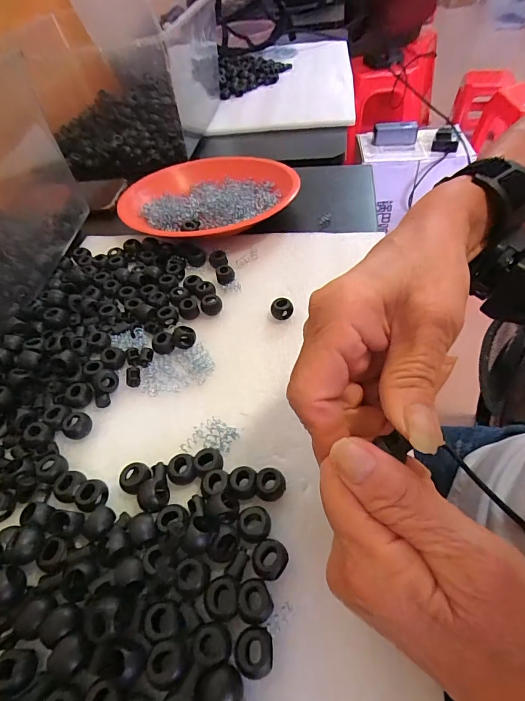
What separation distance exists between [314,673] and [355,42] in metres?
2.257

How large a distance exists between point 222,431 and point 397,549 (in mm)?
133

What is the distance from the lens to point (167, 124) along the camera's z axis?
22.07 inches

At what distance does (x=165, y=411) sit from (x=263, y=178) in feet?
1.055

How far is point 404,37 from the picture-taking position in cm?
201.1

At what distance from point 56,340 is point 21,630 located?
0.177 meters

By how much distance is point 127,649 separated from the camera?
16.3 cm

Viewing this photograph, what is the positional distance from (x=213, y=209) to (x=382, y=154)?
1.013 m

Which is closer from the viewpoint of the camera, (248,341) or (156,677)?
(156,677)

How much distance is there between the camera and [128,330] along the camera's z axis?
0.990ft

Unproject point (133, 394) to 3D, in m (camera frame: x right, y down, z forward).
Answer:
(-0.091, 0.031, 0.265)

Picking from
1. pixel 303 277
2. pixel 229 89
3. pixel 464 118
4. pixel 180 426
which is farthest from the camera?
pixel 464 118

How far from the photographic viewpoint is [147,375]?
0.891 ft

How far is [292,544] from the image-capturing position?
19.9cm

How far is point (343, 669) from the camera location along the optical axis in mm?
166

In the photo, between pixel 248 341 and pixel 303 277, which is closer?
pixel 248 341

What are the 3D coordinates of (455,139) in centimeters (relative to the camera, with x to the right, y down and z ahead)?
(57.8, -63.1, 112.1)

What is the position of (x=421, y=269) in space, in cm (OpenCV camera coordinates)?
(6.9, -3.5, 16.2)

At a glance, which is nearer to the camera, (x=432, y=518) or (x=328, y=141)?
(x=432, y=518)

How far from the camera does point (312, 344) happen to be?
0.158 m

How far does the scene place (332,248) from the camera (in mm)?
352

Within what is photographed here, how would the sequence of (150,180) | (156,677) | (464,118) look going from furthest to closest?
1. (464,118)
2. (150,180)
3. (156,677)

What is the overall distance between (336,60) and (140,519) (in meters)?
1.048
